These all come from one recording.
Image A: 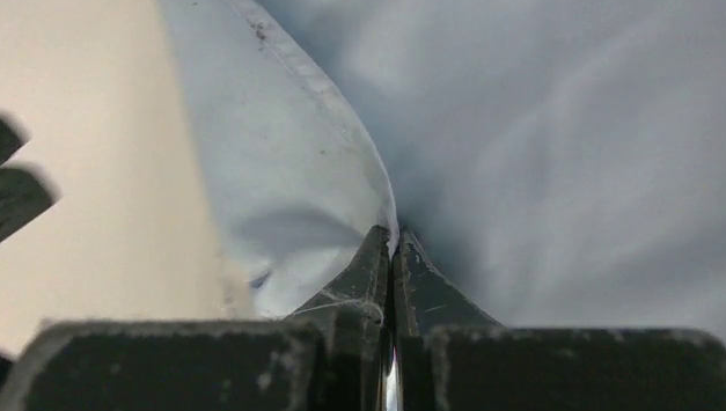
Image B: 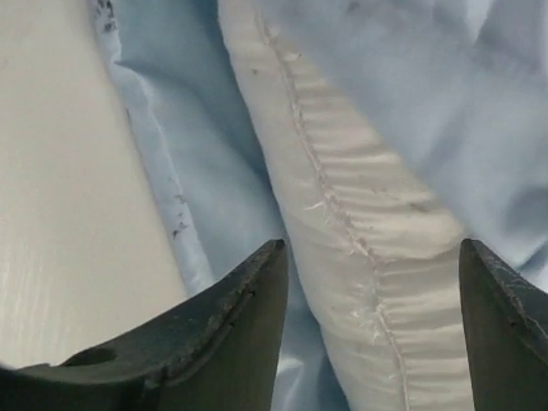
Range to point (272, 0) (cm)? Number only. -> 19.6
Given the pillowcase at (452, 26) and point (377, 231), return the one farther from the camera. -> point (377, 231)
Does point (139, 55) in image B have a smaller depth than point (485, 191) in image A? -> Yes
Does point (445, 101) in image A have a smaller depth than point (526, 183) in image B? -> No
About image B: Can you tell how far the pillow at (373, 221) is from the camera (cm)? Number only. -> 22.9
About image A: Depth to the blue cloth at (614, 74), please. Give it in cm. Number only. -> 28.6
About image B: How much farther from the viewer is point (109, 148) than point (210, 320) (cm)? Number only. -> 16.8
